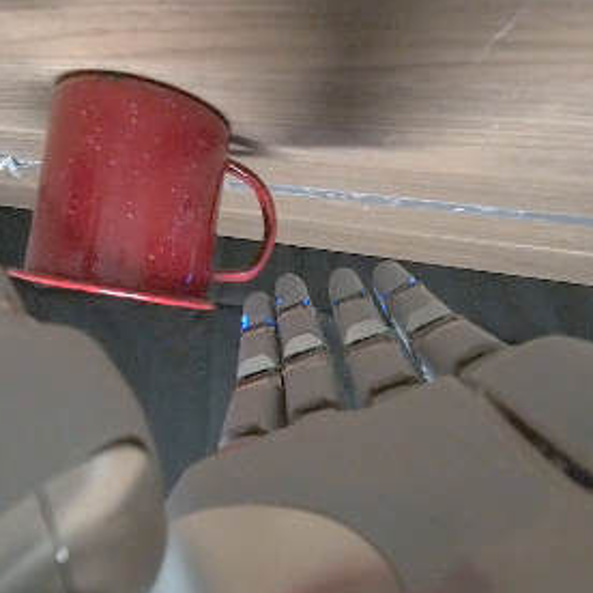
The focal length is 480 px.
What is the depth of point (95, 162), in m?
0.181
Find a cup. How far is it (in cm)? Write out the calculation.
Position in the image: (132, 183)
Edges: (132, 299), (182, 90)
Size in the image = sqrt((182 - 132)^2 + (299 - 90)^2) = 215 px
True size ≈ 7.8 cm
Distance from the camera = focal length * true size / size in the image = 480 * 7.8 / 215 = 17.4 cm
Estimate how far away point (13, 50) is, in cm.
18.1
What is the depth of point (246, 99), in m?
0.189
